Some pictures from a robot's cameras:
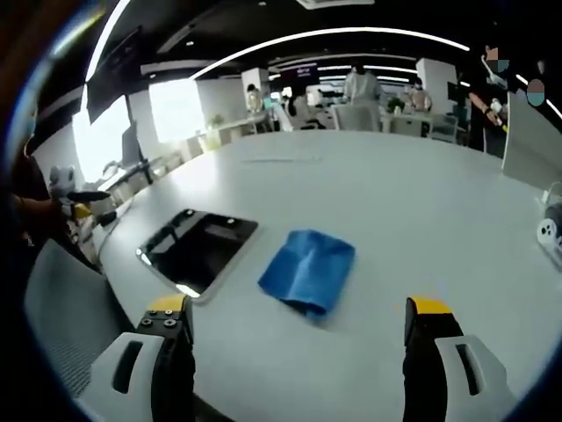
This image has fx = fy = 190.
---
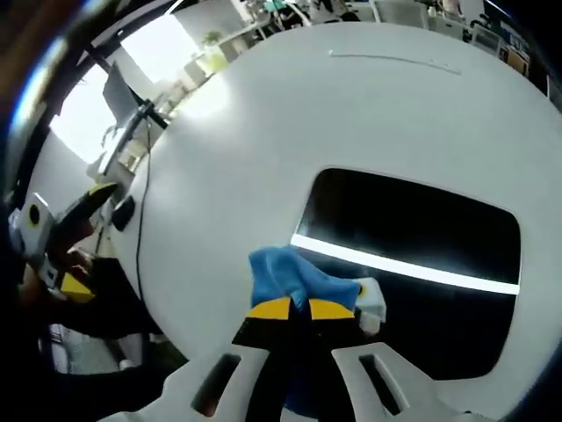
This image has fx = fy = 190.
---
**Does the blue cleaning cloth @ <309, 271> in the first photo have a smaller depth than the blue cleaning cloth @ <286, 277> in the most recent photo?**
nope

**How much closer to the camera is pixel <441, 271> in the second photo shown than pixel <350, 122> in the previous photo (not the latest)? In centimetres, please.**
150 cm

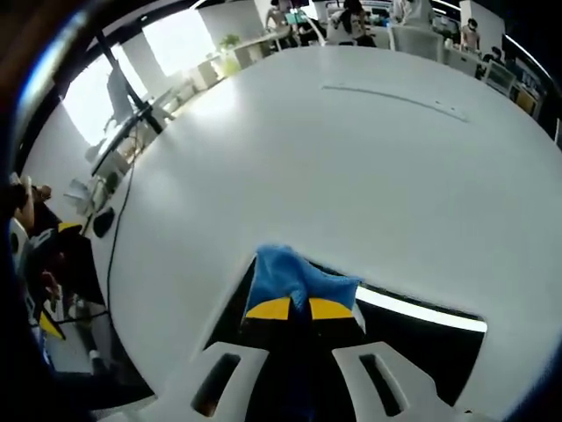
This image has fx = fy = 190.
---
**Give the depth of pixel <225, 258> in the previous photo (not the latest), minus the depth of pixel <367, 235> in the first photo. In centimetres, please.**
-8 cm

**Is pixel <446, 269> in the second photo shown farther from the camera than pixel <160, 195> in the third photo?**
nope

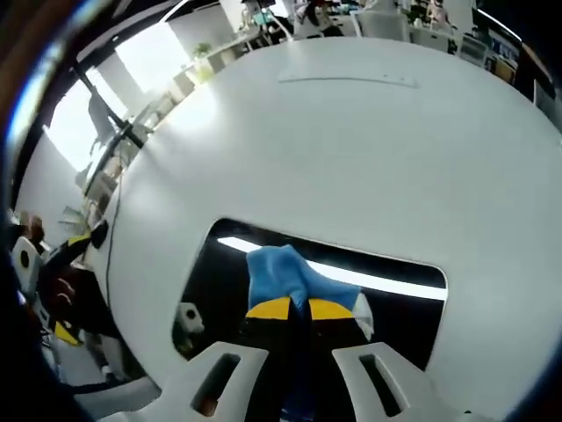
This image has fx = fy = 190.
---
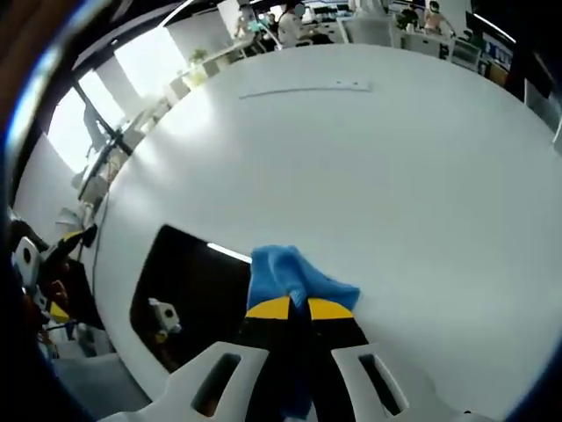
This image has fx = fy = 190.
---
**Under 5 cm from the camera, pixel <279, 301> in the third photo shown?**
nope

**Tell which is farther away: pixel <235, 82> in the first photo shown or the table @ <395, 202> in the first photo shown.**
pixel <235, 82> in the first photo shown

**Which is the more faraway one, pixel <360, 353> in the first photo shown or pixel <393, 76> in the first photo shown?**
pixel <393, 76> in the first photo shown

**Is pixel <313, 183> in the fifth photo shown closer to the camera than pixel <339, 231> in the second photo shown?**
nope

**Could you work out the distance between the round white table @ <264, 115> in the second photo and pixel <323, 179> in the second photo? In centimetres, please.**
roughly 16 cm

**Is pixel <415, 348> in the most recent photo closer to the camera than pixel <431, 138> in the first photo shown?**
yep

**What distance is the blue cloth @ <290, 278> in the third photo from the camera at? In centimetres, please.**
roughly 11 cm

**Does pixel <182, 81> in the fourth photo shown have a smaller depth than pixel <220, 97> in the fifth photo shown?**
nope

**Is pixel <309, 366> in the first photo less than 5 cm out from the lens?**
nope

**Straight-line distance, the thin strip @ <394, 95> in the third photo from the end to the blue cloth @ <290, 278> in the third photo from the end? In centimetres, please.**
roughly 36 cm

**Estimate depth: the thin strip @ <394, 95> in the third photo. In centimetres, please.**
roughly 25 cm

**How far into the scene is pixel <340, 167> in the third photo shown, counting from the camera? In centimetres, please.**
roughly 19 cm

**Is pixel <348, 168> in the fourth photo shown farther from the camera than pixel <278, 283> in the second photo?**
yep

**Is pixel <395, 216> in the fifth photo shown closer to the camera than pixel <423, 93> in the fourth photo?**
yep

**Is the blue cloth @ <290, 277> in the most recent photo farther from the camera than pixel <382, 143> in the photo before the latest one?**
nope

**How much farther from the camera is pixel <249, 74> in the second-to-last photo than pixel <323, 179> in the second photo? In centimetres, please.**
27 cm

